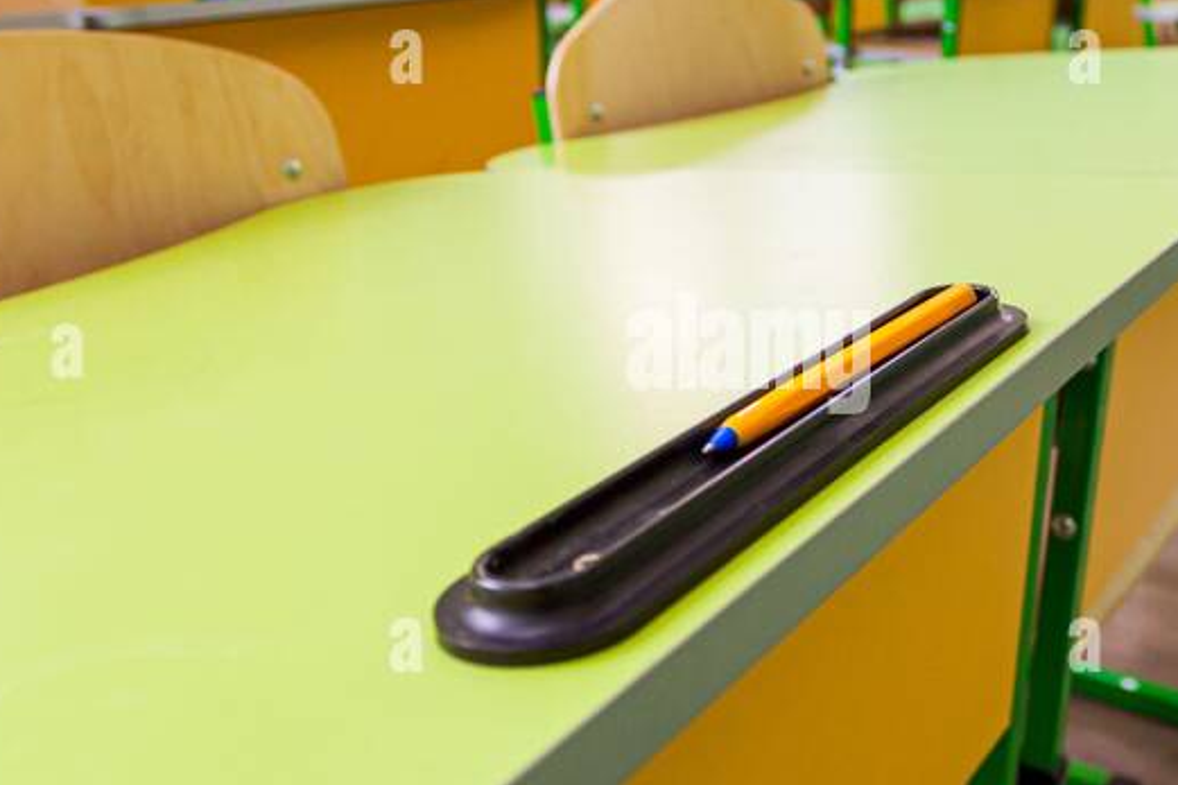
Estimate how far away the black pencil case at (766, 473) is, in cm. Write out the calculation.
Edges: (453, 656), (1026, 313)
Physical size across the view ≈ 20.1 cm
Apparent size = √((1026 − 453)² + (656 − 313)²) = 668 px
Focal length ≈ 1430 px
Distance from the camera = focal length × physical size ÷ apparent size = 1430 × 20.1 ÷ 668 = 43.0 cm
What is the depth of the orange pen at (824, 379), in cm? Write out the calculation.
Edges: (707, 453), (970, 283)
Physical size across the view ≈ 12.1 cm
Apparent size = √((970 − 707)² + (453 − 283)²) = 313 px
Distance from the camera = focal length × physical size ÷ apparent size = 1430 × 12.1 ÷ 313 = 55.3 cm
